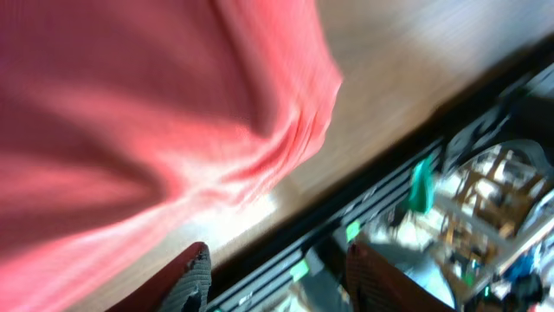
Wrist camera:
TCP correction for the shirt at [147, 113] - Left by 6.3 cm and up by 3.1 cm.
